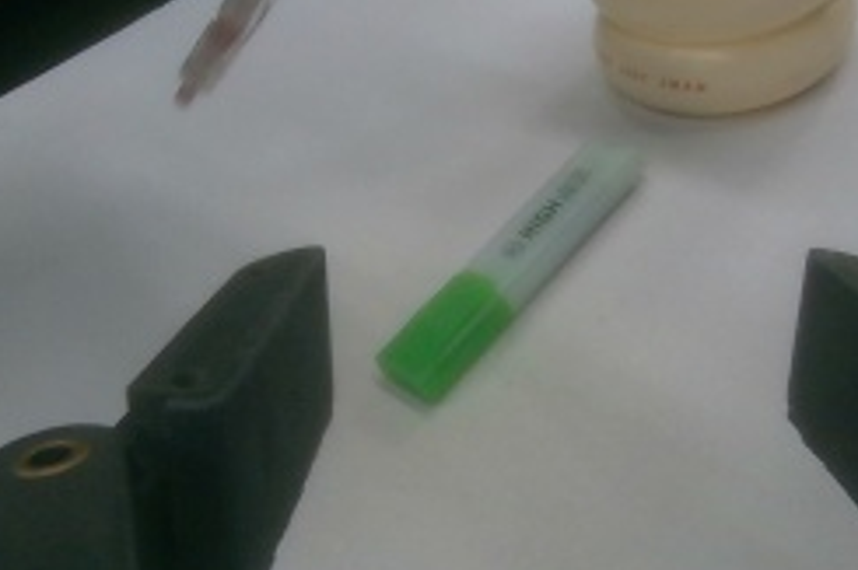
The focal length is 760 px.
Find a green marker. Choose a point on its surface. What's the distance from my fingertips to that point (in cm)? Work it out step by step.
Where the fingertips would meet: pixel (552, 289), depth ≈ 11.2 cm
Green marker: pixel (474, 305), depth ≈ 23.5 cm
Ahead = object depth - fingertip depth = 23.5 - 11.2 = 12.3 cm
Right of the fingertips ≈ -1.4 cm
Down from the fingertips ≈ 1.2 cm
Total distance = sqrt(ahead^2 + right^2 + down^2) = sqrt(12.3^2 + (-1.4)^2 + 1.2^2) = 12.4 cm
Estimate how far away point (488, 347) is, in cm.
24.0
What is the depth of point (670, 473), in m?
0.196
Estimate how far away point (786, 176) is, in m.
0.264
